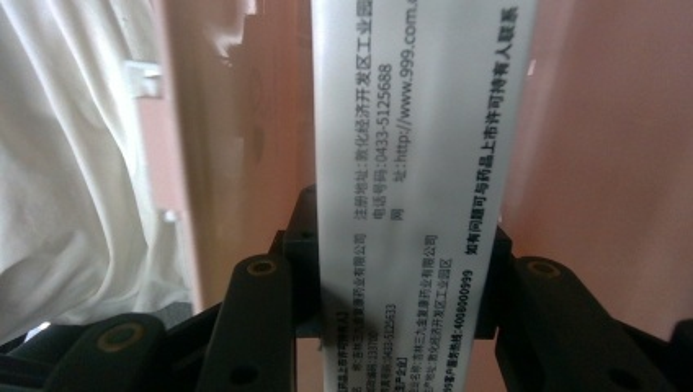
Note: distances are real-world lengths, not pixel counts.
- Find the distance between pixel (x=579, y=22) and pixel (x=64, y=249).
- around 349 mm
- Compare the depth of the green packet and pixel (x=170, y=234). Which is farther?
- I'd need a view that shows the green packet, and this one doesn't.
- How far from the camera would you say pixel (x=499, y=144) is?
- around 60 mm
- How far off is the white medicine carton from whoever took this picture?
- around 65 mm
